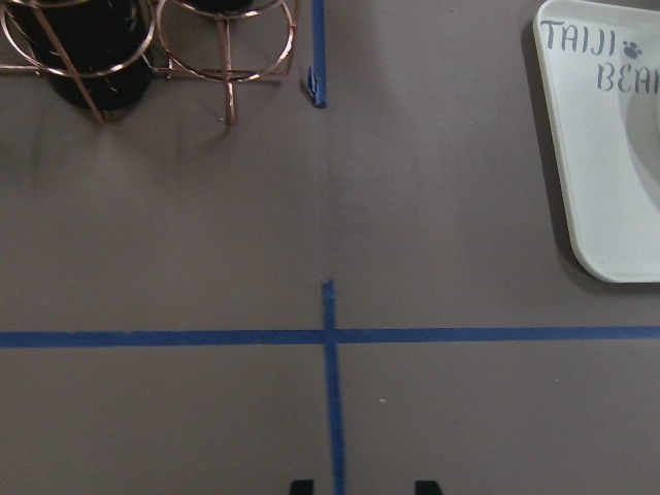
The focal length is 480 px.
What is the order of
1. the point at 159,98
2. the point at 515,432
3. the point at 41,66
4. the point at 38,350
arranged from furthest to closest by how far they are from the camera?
the point at 159,98 → the point at 515,432 → the point at 38,350 → the point at 41,66

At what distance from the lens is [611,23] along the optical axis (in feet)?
1.534

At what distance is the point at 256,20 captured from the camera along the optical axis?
0.415m

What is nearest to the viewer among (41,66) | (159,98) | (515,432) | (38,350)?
(41,66)

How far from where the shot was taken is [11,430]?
0.328m

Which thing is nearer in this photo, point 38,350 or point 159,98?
point 38,350

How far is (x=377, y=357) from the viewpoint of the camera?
1.209 feet

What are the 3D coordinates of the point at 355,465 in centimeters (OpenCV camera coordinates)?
(1.8, 15.5, 34.6)

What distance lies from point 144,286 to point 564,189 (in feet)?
1.180

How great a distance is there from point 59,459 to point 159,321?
0.367ft

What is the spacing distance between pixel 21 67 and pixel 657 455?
57.3 centimetres

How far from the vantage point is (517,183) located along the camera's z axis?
429 millimetres

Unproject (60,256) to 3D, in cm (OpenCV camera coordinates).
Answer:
(-20.3, 0.4, 36.0)

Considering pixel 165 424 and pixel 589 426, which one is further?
pixel 589 426

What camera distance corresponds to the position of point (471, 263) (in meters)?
0.400

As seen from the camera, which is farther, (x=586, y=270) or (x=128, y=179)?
(x=586, y=270)

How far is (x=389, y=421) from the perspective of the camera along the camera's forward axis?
1.172 ft

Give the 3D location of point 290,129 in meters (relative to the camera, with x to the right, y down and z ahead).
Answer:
(-0.034, -0.102, 0.406)

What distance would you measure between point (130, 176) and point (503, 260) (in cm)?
31.3

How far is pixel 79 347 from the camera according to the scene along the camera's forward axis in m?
0.345

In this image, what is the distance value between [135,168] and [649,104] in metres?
0.473

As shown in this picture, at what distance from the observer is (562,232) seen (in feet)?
1.359

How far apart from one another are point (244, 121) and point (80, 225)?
0.154 m
